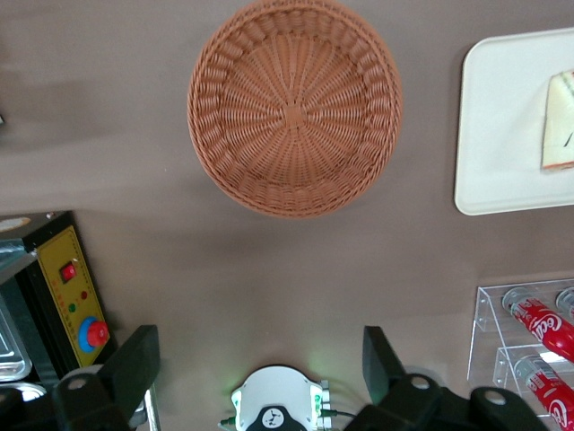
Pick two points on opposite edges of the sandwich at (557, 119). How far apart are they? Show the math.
True span ~ 13.9 cm
Edges: (557, 74), (557, 168)
Span in pixels = 168 - 74 = 94 px
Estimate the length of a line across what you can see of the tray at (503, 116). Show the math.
True span ~ 26.8 cm
Edges: (514, 35), (514, 210)
Span in pixels = 210 - 35 = 175 px
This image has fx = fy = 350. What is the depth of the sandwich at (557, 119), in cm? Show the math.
Depth = focal length * true span / span in pixels = 350 * 13.9 / 94 = 51.8 cm
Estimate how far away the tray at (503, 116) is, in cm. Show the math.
Depth = focal length * true span / span in pixels = 350 * 26.8 / 175 = 53.6 cm
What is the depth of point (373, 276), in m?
0.630
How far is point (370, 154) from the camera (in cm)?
51.1
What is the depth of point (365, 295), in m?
0.645
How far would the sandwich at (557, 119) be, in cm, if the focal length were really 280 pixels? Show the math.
Depth = focal length * true span / span in pixels = 280 * 13.9 / 94 = 41.4 cm
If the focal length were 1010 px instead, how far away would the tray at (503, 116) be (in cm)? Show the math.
Depth = focal length * true span / span in pixels = 1010 * 26.8 / 175 = 154.7 cm
